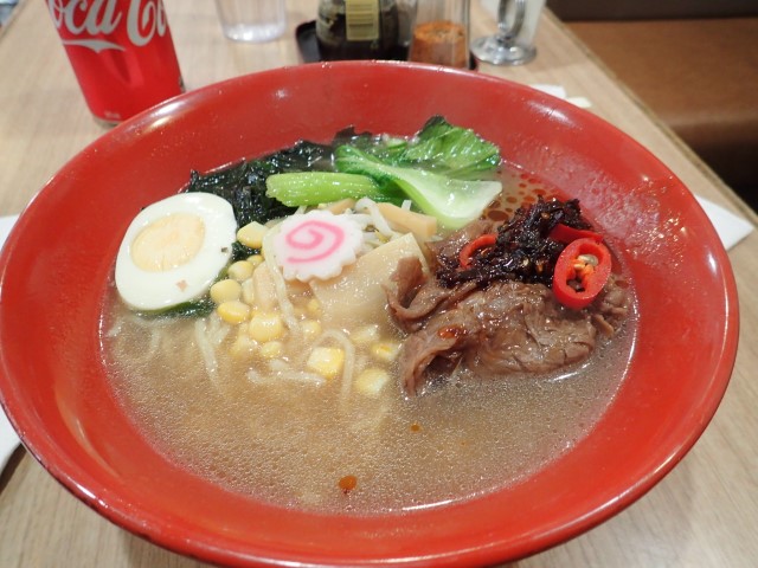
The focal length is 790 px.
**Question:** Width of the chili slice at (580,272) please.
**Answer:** Approximately 18 mm.

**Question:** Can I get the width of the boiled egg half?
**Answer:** Approximately 38 mm.

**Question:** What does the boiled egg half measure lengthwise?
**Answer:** Approximately 54 mm.

